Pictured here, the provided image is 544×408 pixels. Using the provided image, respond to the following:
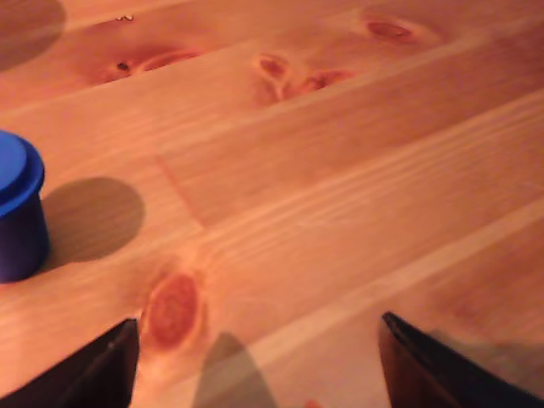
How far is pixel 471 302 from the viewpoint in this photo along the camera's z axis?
0.185 meters

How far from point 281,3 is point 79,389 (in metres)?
0.248

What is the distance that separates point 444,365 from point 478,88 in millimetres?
187

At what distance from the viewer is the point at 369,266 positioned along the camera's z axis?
19.0 cm

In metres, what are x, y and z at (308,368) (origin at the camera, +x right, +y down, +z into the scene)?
(0.010, 0.048, 0.164)

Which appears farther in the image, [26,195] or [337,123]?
[337,123]

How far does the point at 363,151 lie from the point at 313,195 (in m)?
0.033

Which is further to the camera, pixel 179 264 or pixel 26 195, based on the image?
pixel 179 264

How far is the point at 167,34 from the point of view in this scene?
269mm

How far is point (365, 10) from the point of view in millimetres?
298

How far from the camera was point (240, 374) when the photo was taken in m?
0.161

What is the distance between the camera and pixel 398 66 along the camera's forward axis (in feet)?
0.877

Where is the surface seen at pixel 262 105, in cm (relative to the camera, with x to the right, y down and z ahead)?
(-0.4, -4.2, 24.0)

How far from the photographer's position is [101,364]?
10.5cm

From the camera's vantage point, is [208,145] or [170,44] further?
[170,44]

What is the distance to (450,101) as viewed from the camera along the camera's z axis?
0.833ft

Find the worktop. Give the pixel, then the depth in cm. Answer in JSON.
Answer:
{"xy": [353, 157], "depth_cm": 22.4}

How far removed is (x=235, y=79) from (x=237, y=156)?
50 millimetres
